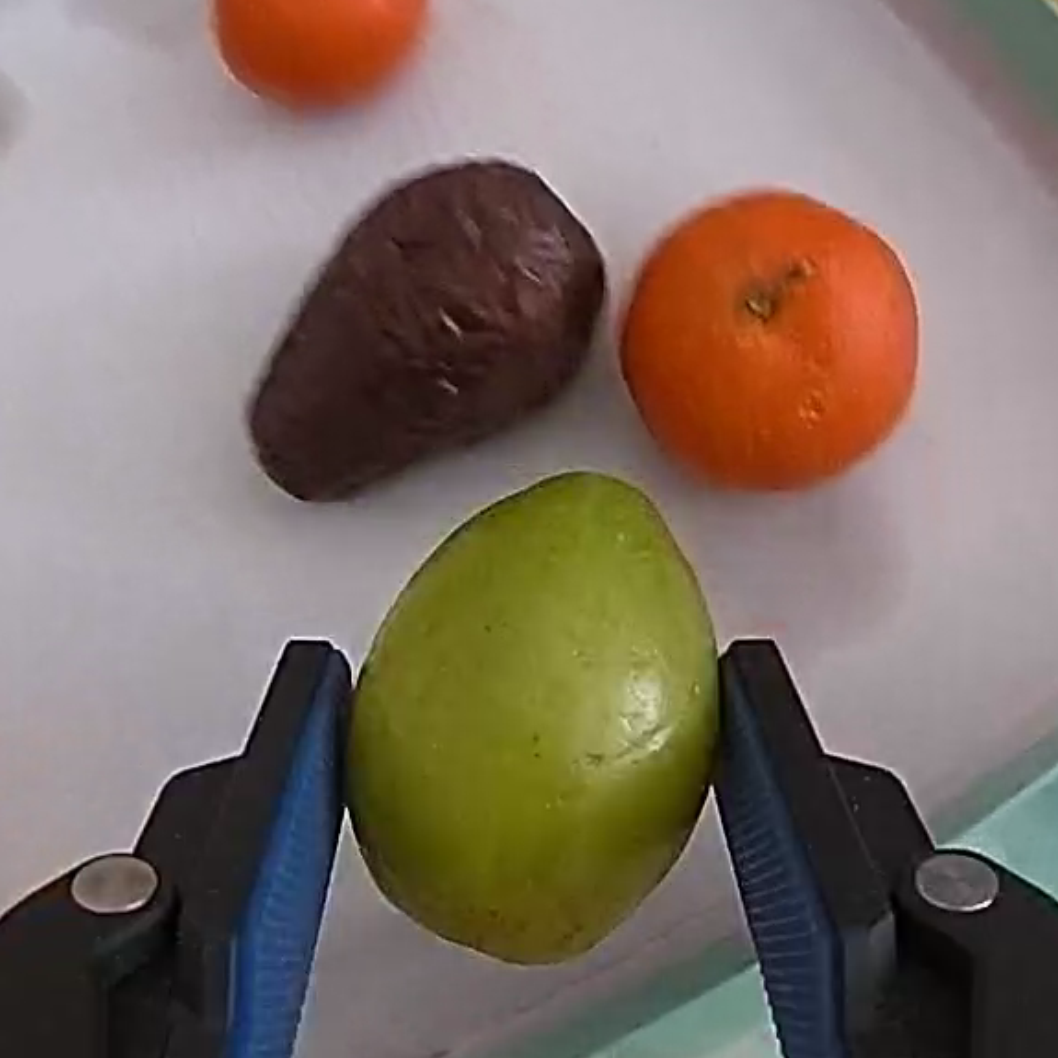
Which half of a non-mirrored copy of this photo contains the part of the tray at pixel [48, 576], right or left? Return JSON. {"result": "left"}
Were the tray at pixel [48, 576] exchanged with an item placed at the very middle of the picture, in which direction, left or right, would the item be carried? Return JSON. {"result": "left"}
